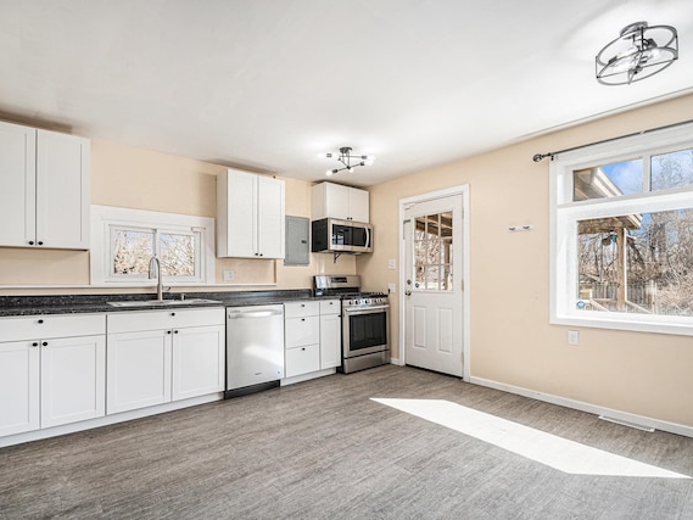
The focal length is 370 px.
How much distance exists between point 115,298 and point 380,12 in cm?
339

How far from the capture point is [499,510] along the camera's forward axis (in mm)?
1880

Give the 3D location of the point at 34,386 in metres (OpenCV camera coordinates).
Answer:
(-2.22, 0.90, 2.60)

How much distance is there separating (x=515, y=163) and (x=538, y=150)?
241mm

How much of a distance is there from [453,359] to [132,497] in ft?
10.9

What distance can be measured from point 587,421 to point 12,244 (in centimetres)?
481

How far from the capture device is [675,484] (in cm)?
211

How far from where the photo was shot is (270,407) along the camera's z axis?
3367mm

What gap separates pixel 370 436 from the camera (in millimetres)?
2739

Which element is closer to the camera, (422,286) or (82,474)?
(82,474)

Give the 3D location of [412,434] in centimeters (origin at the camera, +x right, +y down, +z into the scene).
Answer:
(50, 132, 278)

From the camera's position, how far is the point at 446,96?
2737mm

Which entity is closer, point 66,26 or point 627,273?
point 66,26

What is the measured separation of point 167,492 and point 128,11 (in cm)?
256

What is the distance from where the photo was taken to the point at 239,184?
13.5 feet

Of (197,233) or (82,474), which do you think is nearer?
(82,474)

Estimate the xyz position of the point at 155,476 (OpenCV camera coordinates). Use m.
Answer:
(-1.15, 1.30, 2.19)

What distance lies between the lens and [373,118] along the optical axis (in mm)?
3133

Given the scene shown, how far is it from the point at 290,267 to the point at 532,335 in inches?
116

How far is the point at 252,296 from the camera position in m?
4.49

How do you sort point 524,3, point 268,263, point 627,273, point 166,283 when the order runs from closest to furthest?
point 524,3, point 627,273, point 166,283, point 268,263

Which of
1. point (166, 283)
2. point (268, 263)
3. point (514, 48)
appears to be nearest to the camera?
point (514, 48)

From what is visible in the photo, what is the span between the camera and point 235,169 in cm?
434
